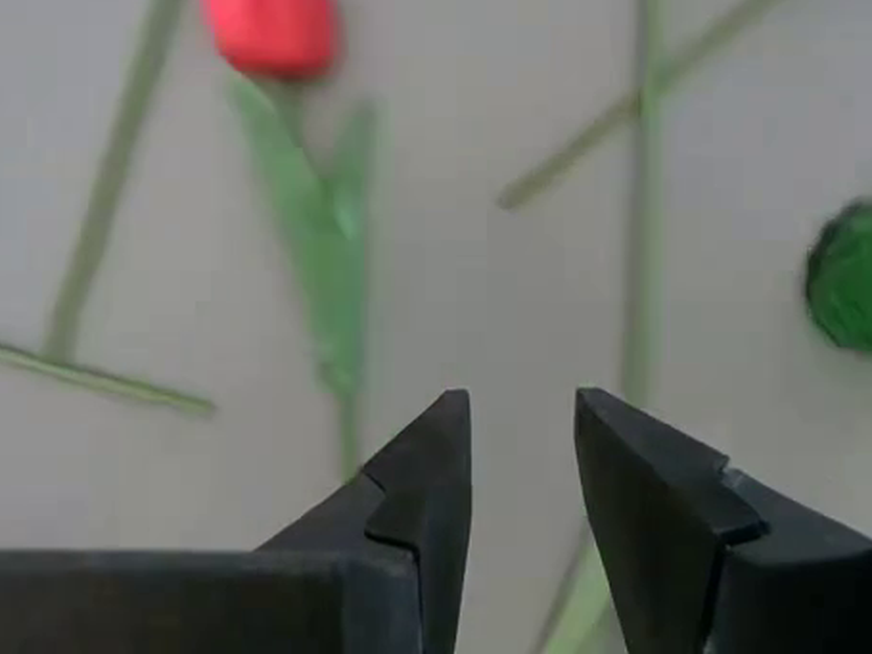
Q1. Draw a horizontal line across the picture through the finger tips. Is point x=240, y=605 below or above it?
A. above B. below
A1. B. below

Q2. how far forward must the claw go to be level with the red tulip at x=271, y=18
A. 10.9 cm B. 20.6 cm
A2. A. 10.9 cm

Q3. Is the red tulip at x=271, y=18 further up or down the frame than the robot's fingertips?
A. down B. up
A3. B. up

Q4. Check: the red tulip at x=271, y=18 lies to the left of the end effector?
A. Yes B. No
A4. A. Yes

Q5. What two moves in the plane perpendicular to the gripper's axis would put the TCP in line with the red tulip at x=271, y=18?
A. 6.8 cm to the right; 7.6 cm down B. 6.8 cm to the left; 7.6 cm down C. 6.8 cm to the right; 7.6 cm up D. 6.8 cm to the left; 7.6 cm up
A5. D. 6.8 cm to the left; 7.6 cm up

